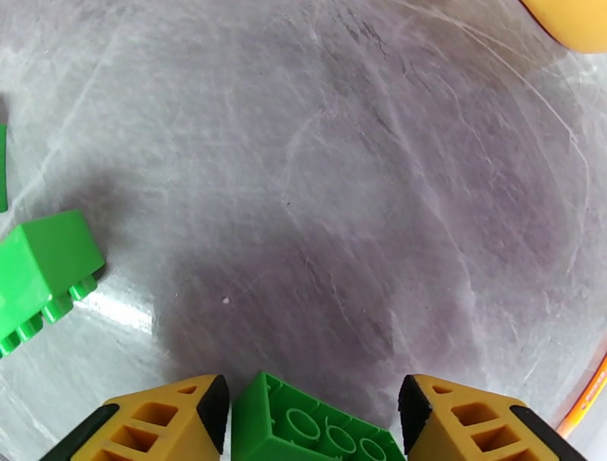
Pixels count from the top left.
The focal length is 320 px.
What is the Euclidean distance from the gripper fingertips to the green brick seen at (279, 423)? About 1.8cm straight-line.
